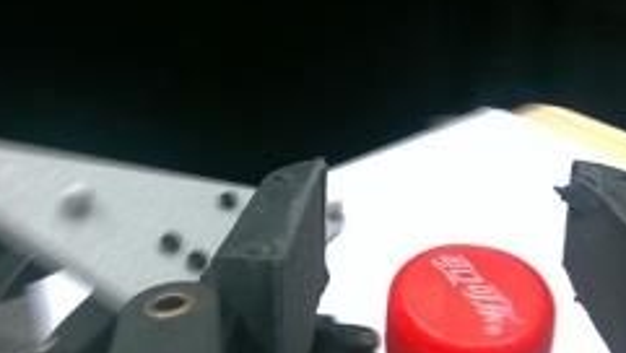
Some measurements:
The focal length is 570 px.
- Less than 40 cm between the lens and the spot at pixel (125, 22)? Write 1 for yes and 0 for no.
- 0
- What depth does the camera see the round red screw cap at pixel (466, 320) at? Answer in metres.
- About 0.096 m.
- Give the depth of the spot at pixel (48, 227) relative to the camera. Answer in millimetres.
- About 117 mm.
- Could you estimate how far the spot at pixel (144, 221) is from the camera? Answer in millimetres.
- About 127 mm.
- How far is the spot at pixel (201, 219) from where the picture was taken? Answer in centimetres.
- About 13.4 cm.
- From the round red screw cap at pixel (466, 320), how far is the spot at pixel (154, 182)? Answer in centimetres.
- About 7.7 cm.
